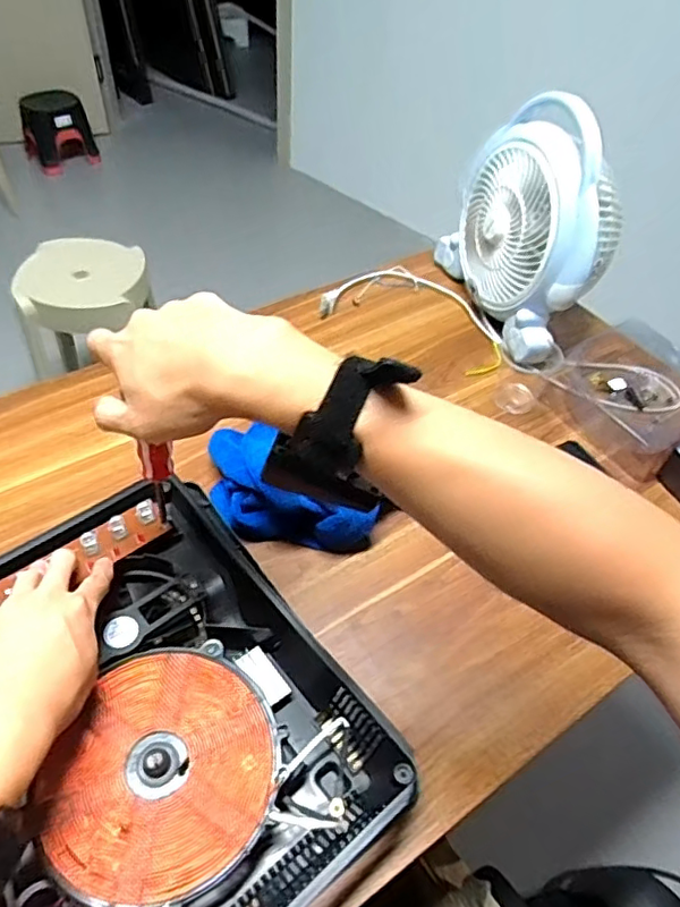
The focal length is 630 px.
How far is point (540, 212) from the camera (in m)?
0.70
